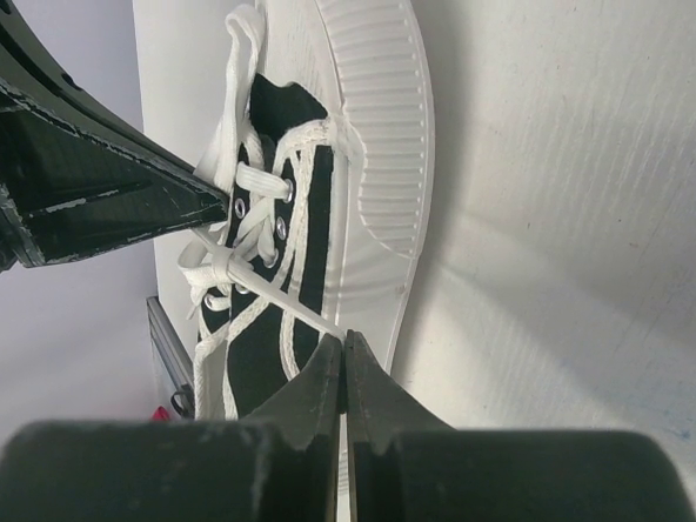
> From the wrist camera view, how far is the shoe near (320,153) from the fingertips? No need to be exact.
0.06m
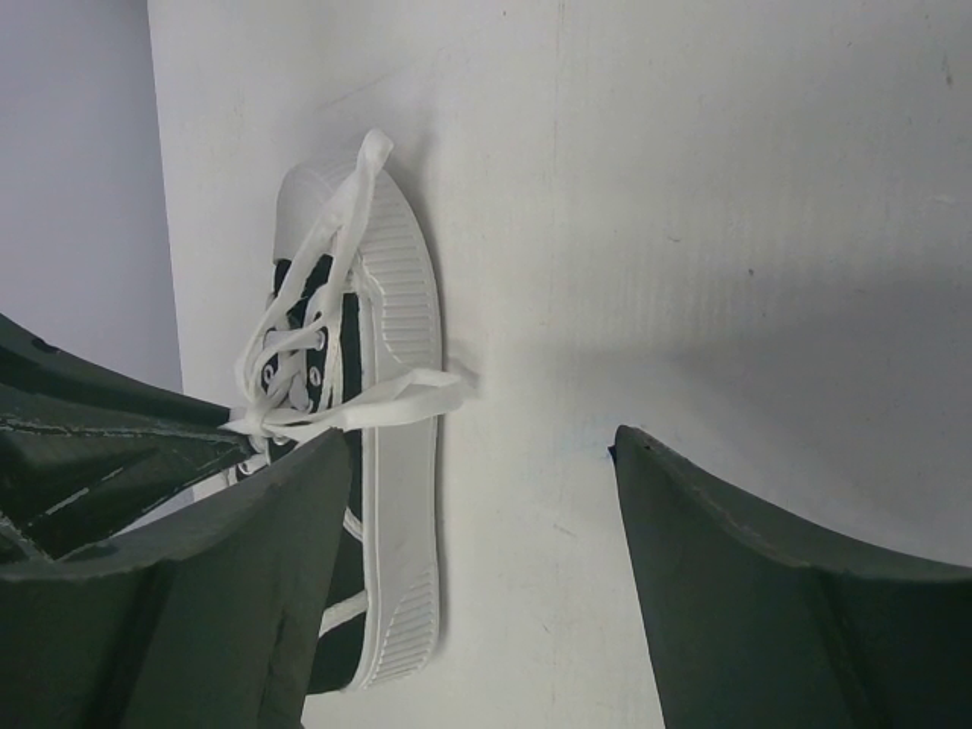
> From the wrist camera view, how far is the sneaker near (342,353) from the fingertips? No need to be exact.
0.10m
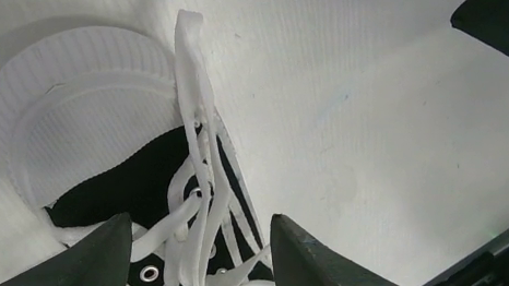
> From the wrist camera view, how far is the sneaker near (106,129) from the fingertips? No need to be exact.
0.05m
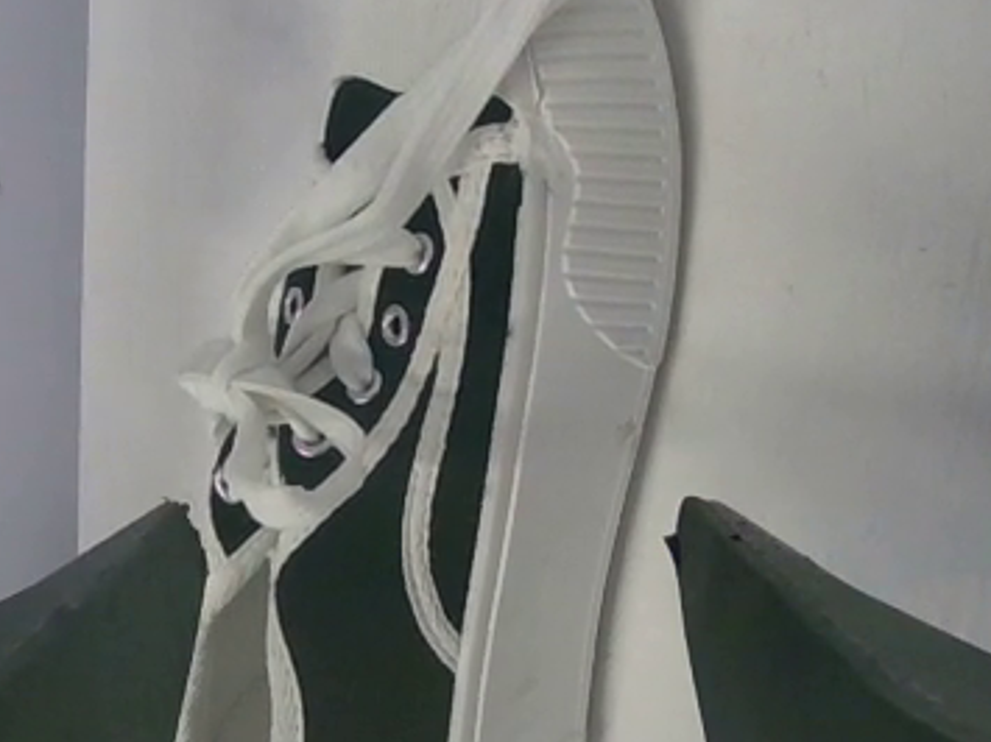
> From the wrist camera view, how far is the black tongue near (350,104) from the fingertips? No need to be exact.
0.13m
